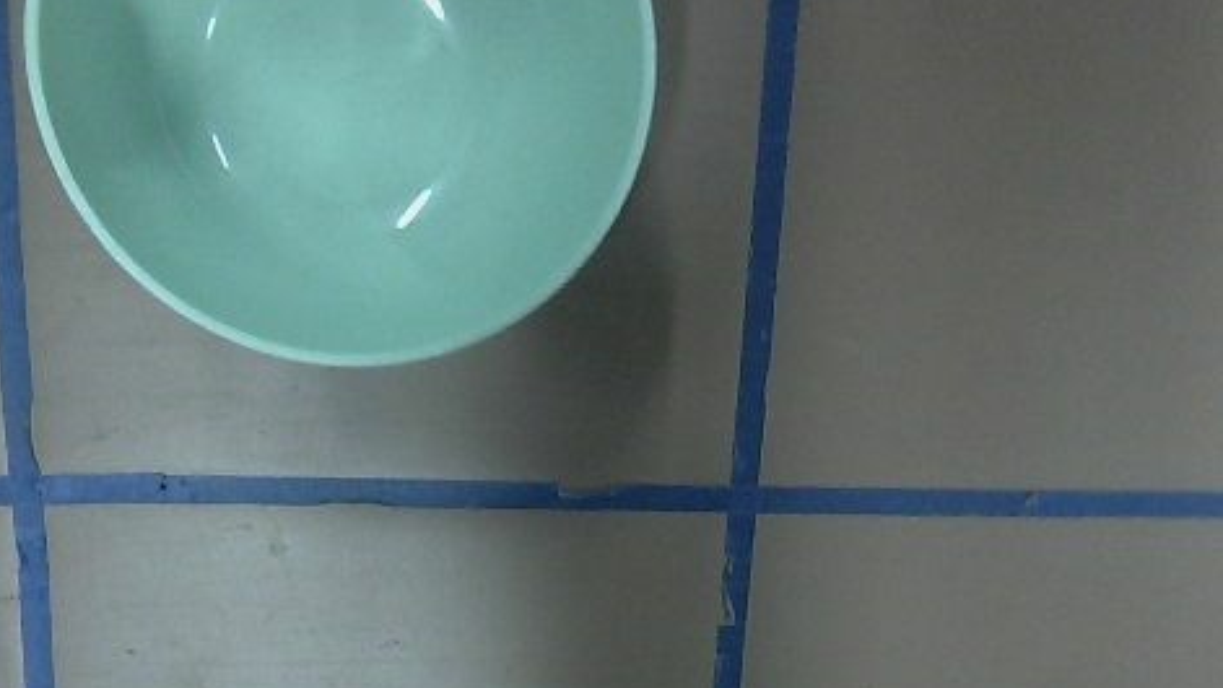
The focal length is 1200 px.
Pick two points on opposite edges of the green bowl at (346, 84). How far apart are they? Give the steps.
Actual size ≈ 15.3 cm
Edge pixels: (37, 109), (650, 109)
Size in the image = 650 − 37 = 613 px
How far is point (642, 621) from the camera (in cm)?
42.5
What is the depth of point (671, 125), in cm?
38.5
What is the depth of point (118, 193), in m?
0.320
